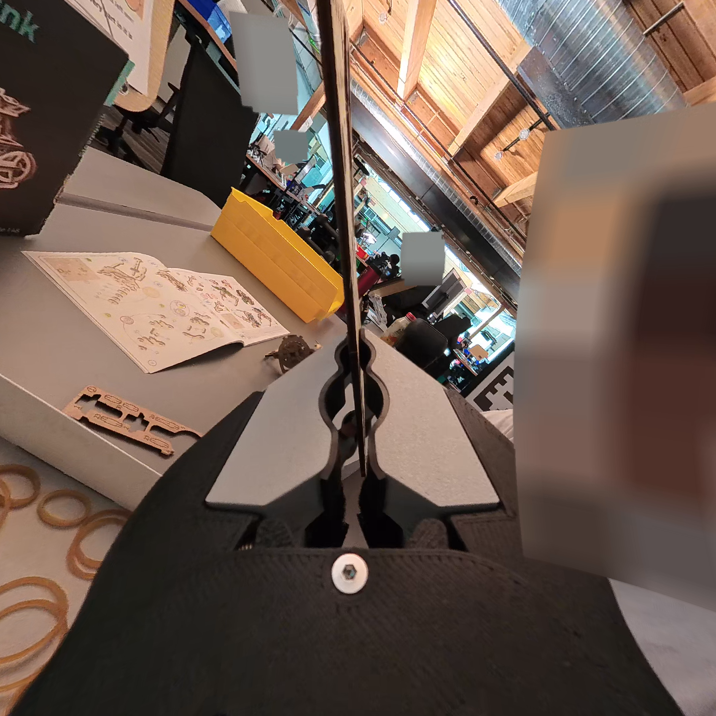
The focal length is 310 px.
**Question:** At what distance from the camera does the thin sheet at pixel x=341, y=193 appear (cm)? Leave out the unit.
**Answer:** 7.7

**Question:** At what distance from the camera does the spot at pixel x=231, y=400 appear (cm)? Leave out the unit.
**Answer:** 30.1

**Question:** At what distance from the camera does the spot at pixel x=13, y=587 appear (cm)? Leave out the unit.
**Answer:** 12.2

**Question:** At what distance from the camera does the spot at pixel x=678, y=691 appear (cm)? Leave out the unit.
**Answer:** 19.2

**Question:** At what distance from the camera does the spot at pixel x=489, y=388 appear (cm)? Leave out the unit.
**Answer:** 95.5

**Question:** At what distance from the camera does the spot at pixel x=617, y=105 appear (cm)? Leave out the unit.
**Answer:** 197.4

